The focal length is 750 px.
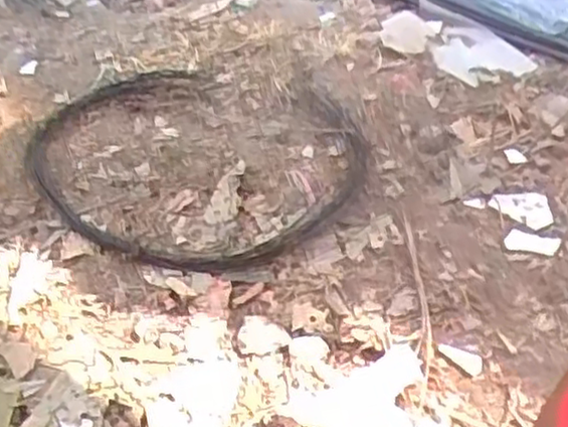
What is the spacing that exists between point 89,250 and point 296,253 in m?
0.22

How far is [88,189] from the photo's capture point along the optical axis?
2.820ft

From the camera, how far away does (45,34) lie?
3.349ft

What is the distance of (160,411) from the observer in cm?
66.7

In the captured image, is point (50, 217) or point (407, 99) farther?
point (407, 99)

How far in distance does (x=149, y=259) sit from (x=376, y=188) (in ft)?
0.89

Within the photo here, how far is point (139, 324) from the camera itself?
2.427 ft

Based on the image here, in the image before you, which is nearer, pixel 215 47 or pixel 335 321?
pixel 335 321

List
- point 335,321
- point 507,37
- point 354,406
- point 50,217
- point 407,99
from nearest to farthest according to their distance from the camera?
point 354,406, point 335,321, point 50,217, point 407,99, point 507,37

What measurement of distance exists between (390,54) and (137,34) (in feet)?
1.20

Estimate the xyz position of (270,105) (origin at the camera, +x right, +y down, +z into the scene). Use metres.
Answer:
(-0.017, -0.140, 0.968)

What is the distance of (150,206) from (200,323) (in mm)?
176

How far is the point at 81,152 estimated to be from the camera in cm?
90.7

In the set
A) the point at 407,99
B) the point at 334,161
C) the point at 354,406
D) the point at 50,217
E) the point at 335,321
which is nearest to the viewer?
the point at 354,406

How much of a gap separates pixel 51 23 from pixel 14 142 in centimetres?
21.9

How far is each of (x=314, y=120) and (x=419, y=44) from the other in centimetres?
25.2

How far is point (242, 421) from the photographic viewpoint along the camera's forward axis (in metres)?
0.66

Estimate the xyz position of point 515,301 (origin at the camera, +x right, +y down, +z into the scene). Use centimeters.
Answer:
(23.0, 8.7, 74.8)

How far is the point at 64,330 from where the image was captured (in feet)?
2.39

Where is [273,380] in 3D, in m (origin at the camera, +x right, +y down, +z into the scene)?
(-0.009, 0.153, 0.688)

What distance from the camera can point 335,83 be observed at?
1.04 metres

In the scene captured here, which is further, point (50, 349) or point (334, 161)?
point (334, 161)

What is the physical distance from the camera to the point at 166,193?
0.86m
